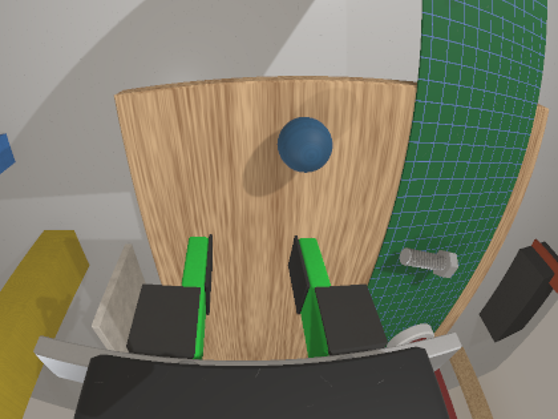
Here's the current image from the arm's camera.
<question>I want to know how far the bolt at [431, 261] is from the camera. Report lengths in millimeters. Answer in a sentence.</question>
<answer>The estimated depth of the bolt at [431, 261] from the camera is 318 millimetres.</answer>
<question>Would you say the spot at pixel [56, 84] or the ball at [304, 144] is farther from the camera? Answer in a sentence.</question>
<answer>Of the spot at pixel [56, 84] and the ball at [304, 144], the camera is farther from the spot at pixel [56, 84].</answer>
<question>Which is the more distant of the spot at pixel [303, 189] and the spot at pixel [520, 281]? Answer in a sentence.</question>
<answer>Of the spot at pixel [303, 189] and the spot at pixel [520, 281], the one with the larger depth is the spot at pixel [520, 281].</answer>
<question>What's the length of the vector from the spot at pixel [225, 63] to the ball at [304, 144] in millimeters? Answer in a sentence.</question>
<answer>The ball at [304, 144] lies at a distance from the spot at pixel [225, 63] of about 931 millimetres.</answer>
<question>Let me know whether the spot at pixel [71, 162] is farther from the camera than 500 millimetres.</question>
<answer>Yep</answer>
